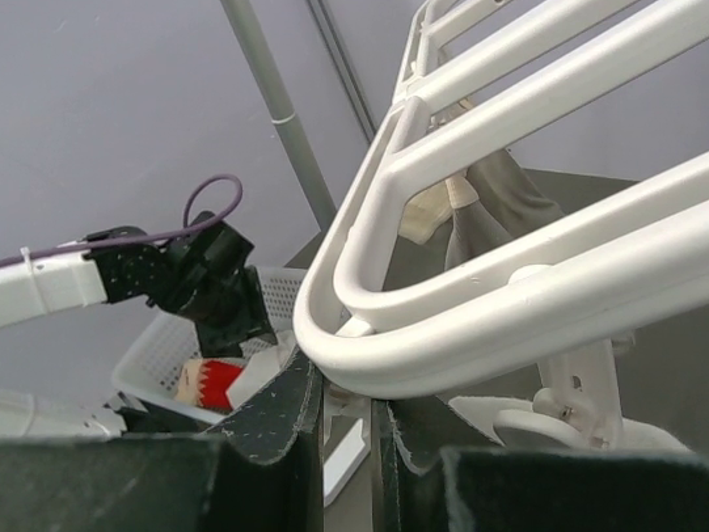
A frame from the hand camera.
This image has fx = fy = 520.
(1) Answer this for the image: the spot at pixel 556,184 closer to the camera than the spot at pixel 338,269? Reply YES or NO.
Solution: NO
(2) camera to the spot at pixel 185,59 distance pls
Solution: Roughly 87.6 centimetres.
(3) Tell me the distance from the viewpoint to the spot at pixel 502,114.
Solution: The depth is 14.9 centimetres.
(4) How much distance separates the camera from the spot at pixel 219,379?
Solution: Looks like 77.4 centimetres.
